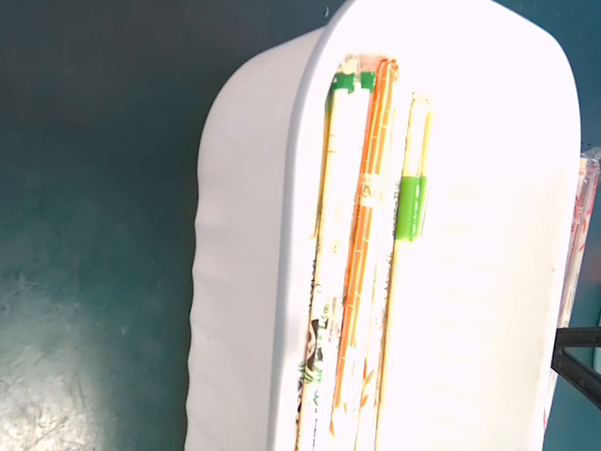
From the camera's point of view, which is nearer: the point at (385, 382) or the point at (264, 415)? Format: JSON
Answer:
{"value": "point at (264, 415)"}
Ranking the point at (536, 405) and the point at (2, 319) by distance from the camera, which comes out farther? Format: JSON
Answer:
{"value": "point at (536, 405)"}
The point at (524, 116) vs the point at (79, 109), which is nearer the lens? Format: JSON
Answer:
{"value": "point at (79, 109)"}
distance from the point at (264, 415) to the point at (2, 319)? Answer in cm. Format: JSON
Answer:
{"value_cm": 7.6}
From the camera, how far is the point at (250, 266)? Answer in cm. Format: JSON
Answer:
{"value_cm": 12.5}
